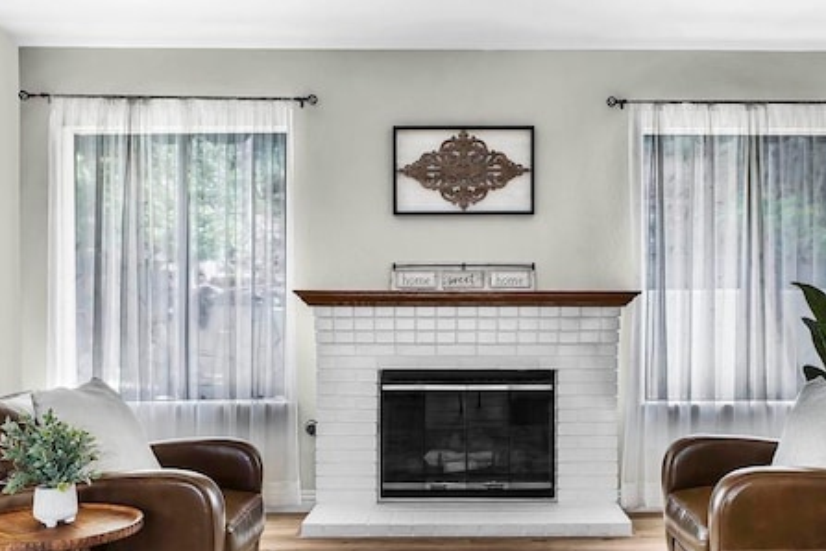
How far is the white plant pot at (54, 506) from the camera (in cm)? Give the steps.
Endpoints: (31, 506), (78, 506)
Actual span: about 12.4 cm
Span in pixels = 78 - 31 = 47 px
Focal length: about 960 px
Distance from the camera = focal length * actual span / span in pixels = 960 * 12.4 / 47 = 253.3 cm
